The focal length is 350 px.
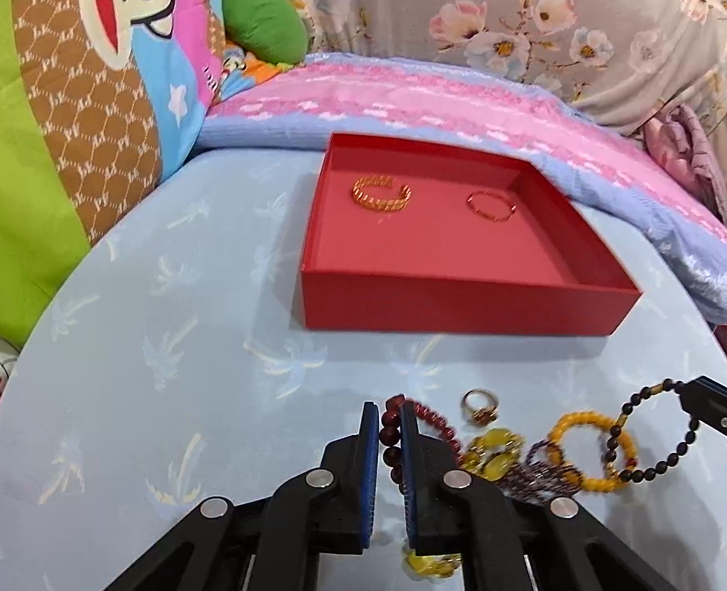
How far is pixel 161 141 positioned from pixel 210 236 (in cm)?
16.7

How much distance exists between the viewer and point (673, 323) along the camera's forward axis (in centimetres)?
25.1

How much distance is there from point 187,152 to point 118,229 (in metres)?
0.184

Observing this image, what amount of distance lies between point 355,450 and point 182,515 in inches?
4.42

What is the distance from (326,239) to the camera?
0.923 ft

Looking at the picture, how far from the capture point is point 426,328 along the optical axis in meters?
0.214

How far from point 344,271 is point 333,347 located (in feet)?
0.172

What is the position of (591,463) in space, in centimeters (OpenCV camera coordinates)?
(13.6, 9.9, 15.6)

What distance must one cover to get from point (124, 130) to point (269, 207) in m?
0.183

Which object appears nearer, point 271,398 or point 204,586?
point 204,586

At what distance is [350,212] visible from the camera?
0.315 m

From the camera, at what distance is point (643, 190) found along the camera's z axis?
18.60 inches

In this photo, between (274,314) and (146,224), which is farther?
(146,224)

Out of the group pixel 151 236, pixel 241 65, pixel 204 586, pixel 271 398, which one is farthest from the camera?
pixel 241 65

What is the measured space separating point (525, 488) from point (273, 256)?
23.4 cm

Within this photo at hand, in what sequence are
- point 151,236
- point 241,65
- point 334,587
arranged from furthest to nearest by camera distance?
point 241,65 → point 151,236 → point 334,587

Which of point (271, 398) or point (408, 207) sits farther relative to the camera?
point (408, 207)

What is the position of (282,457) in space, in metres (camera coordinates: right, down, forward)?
(-0.042, 0.080, 0.155)

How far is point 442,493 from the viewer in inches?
2.78

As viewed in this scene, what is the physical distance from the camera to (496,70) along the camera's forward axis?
950 mm

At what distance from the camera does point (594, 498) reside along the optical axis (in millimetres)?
140

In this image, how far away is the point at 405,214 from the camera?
32.2 cm

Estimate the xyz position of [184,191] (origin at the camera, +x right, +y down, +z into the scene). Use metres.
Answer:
(-0.199, -0.118, 0.336)
